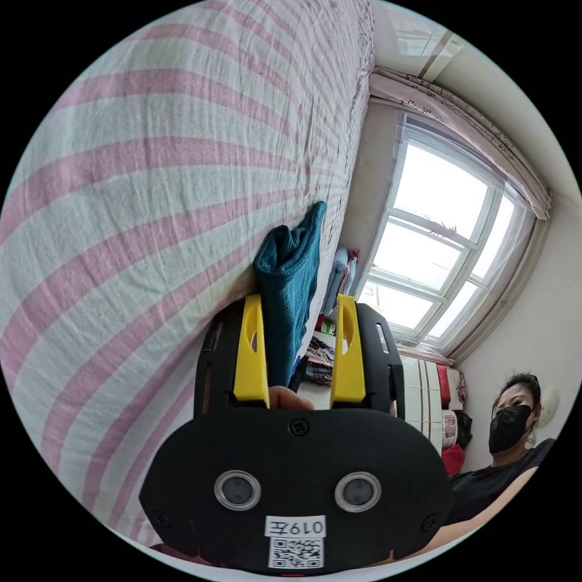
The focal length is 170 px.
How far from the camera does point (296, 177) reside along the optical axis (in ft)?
0.714

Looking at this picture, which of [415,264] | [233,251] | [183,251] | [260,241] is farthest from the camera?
[415,264]

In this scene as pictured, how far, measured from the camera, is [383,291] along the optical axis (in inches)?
101.05

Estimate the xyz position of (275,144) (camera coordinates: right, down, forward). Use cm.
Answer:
(-2.0, -15.0, 13.0)

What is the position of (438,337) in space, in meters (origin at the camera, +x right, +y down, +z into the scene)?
(2.944, 0.871, 2.691)

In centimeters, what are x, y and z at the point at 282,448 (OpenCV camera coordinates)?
(-0.4, 4.8, 4.0)

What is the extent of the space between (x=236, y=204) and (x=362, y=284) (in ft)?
7.927

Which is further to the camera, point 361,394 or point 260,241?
point 260,241

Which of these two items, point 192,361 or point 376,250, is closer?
point 192,361

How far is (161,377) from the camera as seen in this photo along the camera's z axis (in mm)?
83

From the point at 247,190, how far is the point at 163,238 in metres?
0.084

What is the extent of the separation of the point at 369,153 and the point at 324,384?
2612mm

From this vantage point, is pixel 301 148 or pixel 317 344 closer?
pixel 301 148

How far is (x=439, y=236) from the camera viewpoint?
1.708m

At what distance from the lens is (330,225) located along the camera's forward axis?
2.250 feet

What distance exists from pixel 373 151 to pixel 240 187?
6.460 feet

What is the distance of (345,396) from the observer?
62mm

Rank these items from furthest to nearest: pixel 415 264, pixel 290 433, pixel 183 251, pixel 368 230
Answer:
pixel 415 264
pixel 368 230
pixel 183 251
pixel 290 433

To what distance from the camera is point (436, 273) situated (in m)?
2.081

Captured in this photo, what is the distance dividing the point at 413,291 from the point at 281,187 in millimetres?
2810

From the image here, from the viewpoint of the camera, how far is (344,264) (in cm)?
159.1

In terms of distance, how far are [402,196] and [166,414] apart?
2.348 m

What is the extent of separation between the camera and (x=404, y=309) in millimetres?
2663
